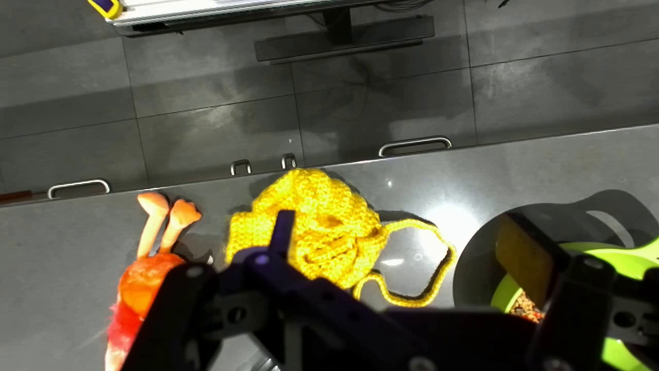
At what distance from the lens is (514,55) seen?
4.213 ft

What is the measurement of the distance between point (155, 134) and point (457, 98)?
1.11 metres

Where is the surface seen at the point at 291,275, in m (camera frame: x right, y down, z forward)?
(-0.011, 0.025, 0.107)

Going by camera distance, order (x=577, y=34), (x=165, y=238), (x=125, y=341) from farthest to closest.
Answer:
(x=577, y=34) → (x=165, y=238) → (x=125, y=341)

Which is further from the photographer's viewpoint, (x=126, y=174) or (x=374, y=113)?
(x=126, y=174)

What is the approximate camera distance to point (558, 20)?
49.65 inches

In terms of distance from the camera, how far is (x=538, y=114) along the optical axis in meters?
1.30

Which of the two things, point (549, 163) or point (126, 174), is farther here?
point (126, 174)

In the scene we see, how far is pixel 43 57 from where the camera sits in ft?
4.69

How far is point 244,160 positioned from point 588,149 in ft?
3.63

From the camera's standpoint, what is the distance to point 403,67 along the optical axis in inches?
51.68

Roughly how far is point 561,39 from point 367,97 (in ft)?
2.20

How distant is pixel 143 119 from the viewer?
1.41m

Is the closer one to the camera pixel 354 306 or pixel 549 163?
pixel 354 306

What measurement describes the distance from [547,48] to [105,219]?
54.55 inches

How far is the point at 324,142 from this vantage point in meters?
1.36

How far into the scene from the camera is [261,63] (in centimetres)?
134.1

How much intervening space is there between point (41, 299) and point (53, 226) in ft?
0.33

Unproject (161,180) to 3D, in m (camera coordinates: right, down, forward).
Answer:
(-0.644, -0.021, 1.437)

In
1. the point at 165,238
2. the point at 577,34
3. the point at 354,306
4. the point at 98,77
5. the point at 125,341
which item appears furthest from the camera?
the point at 98,77

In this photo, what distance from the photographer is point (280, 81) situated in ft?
4.42

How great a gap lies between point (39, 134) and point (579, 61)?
199.1 centimetres

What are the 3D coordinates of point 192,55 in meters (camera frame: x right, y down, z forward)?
(-0.497, -0.470, 1.364)
